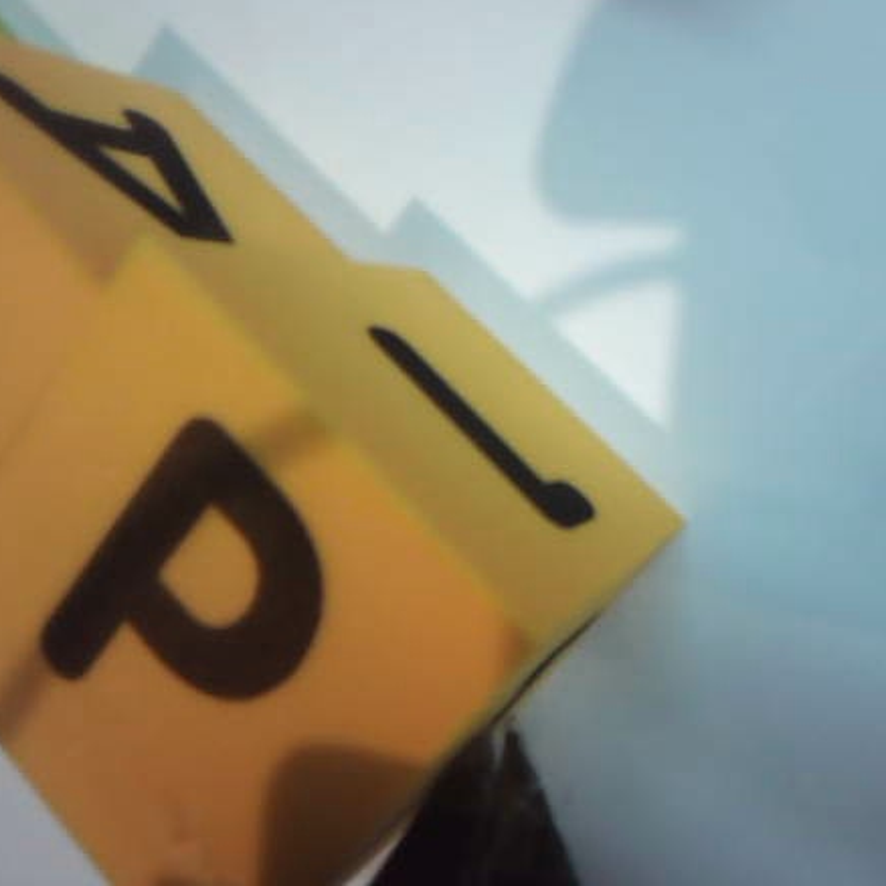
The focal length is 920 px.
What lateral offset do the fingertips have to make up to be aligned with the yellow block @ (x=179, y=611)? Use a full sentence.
The lateral offset of the yellow block @ (x=179, y=611) from the gripper fingertips is 0.027 m to the left.
